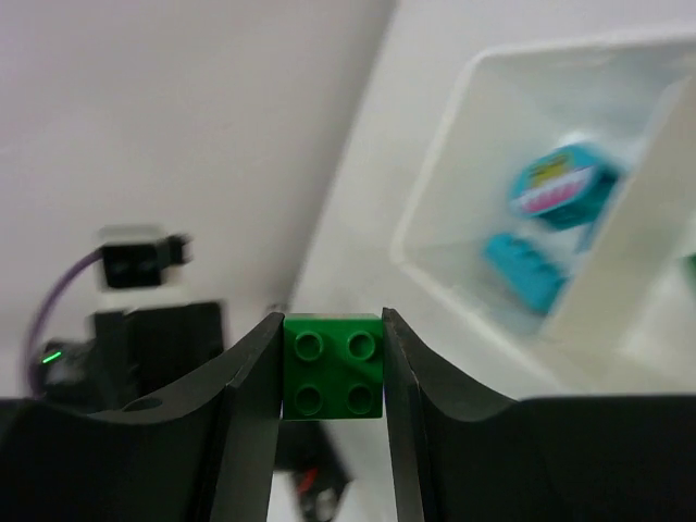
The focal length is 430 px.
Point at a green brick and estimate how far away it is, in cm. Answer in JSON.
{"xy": [332, 352], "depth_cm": 12.9}
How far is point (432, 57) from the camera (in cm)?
49.2
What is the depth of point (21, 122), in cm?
55.0
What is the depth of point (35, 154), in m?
0.568
